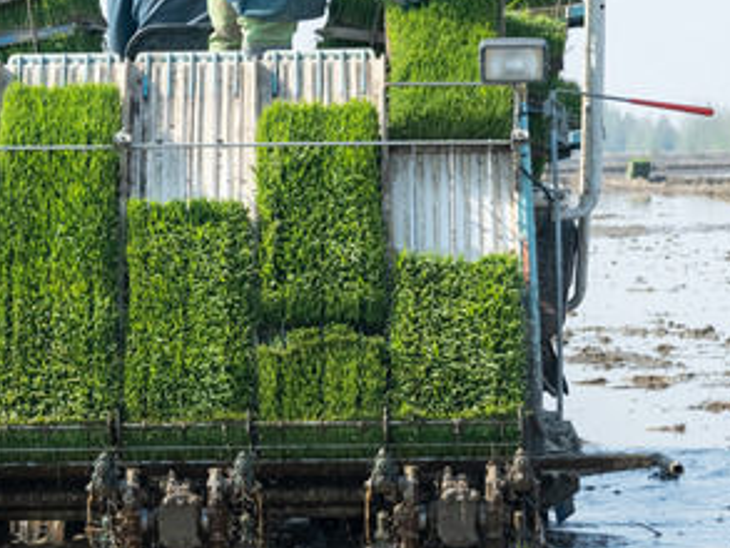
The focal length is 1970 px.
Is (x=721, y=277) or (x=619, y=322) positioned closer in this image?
(x=619, y=322)

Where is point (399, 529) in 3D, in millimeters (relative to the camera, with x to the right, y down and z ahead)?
(122, 917, 7175)

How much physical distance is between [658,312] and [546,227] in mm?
12817

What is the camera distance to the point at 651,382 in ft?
48.4

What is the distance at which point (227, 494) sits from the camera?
23.1 ft

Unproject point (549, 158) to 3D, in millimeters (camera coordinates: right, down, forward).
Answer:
(731, -462, 7883)

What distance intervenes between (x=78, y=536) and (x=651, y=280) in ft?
59.2

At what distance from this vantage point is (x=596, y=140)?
25.9 ft

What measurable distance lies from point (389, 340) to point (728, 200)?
144 ft

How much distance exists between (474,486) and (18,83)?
7.64ft

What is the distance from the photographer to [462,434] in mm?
7181

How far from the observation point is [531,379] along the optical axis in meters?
7.32

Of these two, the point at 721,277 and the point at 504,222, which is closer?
the point at 504,222

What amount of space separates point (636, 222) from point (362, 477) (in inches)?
1313

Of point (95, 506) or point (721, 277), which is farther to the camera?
point (721, 277)

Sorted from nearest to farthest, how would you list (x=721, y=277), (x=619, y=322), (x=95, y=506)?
(x=95, y=506), (x=619, y=322), (x=721, y=277)

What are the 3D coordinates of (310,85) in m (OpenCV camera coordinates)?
(-0.21, -0.74, 7.67)

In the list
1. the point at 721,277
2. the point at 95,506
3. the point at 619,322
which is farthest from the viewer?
the point at 721,277

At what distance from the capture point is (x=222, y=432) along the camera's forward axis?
714 cm

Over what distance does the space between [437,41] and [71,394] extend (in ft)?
6.29

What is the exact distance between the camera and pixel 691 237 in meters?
34.4

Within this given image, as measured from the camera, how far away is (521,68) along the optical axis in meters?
7.16

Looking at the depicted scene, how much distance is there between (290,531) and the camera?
8287 mm
